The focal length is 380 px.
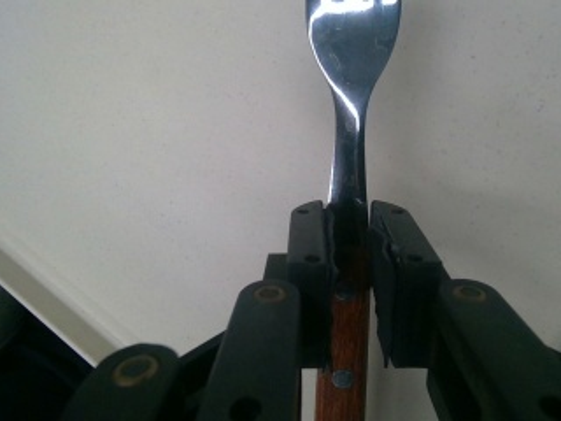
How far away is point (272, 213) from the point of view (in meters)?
0.149

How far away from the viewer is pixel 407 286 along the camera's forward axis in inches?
2.80

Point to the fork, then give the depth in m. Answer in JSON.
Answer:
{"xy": [347, 158], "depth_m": 0.089}

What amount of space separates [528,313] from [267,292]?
0.308ft

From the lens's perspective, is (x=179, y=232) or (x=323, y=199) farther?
(x=179, y=232)

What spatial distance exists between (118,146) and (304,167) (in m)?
0.089

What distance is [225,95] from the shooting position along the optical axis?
0.151m

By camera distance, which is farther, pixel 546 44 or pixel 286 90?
pixel 286 90

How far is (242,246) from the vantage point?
0.157 metres

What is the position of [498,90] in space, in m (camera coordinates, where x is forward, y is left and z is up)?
(0.110, -0.067, 0.037)

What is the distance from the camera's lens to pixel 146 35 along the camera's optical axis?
16.3 cm

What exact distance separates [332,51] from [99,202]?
14.4 cm

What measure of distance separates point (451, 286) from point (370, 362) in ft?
0.271

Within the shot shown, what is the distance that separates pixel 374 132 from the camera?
128 millimetres

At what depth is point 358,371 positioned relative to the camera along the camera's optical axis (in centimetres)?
9.4

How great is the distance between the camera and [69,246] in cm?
19.8

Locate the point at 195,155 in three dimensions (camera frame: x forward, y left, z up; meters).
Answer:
(0.160, 0.034, 0.023)
